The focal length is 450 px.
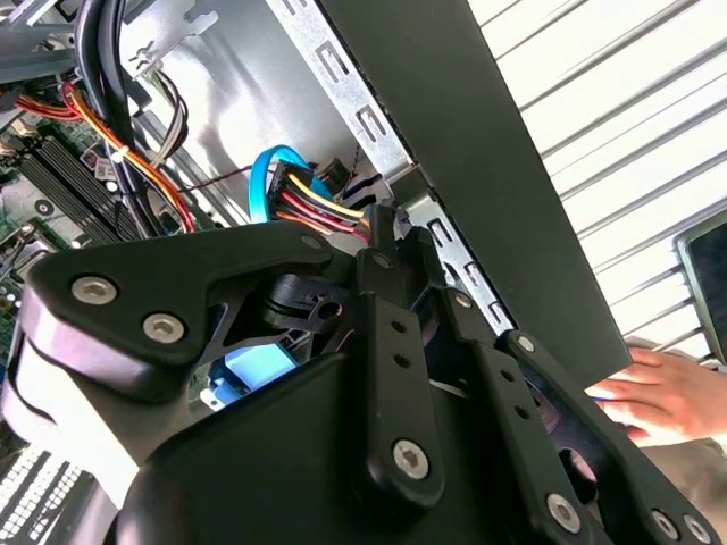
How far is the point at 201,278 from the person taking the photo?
8.4 cm

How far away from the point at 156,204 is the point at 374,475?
10.61 inches

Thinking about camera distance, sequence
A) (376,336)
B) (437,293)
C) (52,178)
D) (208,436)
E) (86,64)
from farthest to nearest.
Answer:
(52,178) > (86,64) > (437,293) > (376,336) > (208,436)

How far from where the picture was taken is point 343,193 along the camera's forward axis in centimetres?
30.4

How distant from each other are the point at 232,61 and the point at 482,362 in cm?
26.9

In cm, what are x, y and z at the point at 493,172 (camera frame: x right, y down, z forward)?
(4.5, -3.3, 15.3)

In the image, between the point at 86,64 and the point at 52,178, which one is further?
the point at 52,178

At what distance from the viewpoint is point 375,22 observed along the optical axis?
0.423 ft

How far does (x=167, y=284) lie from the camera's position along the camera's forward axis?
0.08 metres

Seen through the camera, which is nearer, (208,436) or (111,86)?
(208,436)

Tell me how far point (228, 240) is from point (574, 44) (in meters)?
0.30

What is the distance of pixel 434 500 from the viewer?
0.06 metres

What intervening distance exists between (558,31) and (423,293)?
0.26m

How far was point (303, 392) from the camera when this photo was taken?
0.07 m

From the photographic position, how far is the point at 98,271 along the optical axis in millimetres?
74

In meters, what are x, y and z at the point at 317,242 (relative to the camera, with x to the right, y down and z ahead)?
(-0.011, -0.007, 0.114)

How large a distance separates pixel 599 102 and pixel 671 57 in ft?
0.17

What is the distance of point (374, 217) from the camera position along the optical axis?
0.470 feet

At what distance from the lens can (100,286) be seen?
72 mm

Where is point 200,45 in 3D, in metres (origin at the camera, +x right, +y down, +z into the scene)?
(-0.102, -0.142, 0.283)

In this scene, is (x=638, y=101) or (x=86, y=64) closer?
(x=86, y=64)

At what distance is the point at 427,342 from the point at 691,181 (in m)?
0.34

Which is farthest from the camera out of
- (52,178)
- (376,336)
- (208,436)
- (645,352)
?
(645,352)
